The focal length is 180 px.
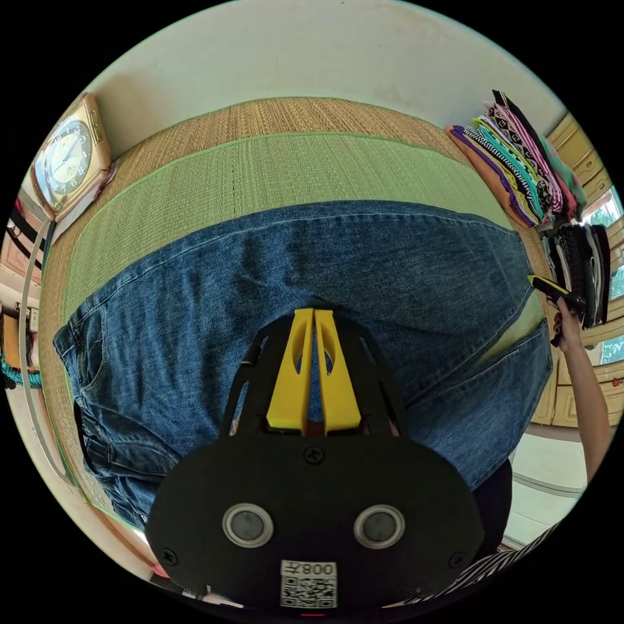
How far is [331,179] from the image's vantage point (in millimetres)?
239

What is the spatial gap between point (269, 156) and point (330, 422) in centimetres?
37.1

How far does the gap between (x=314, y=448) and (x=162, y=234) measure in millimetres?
313

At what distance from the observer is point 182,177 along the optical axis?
21.3cm

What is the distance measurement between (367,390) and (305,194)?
0.263 meters

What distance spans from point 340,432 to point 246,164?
363 mm

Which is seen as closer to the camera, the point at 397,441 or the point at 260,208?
the point at 397,441

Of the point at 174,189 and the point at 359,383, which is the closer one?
the point at 359,383

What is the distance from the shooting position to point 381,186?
0.823ft

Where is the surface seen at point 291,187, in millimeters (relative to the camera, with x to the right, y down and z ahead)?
(-34, -192, 228)

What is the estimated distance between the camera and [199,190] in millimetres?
213

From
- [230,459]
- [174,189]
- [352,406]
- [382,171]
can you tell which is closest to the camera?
[230,459]

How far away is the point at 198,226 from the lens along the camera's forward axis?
0.671 ft

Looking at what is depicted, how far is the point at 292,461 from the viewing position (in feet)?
0.149

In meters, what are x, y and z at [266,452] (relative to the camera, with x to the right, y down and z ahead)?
(-0.015, 0.042, 0.047)

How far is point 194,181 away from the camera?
0.215m

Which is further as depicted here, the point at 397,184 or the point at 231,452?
the point at 397,184

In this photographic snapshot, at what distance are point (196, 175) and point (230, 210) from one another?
0.128 metres

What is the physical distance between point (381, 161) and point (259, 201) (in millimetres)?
256

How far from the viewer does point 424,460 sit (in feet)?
0.140

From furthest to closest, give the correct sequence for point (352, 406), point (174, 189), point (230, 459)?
1. point (174, 189)
2. point (352, 406)
3. point (230, 459)

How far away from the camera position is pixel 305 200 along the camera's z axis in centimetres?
22.7

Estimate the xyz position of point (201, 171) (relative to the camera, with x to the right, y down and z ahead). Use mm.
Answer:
(-196, -255, 219)
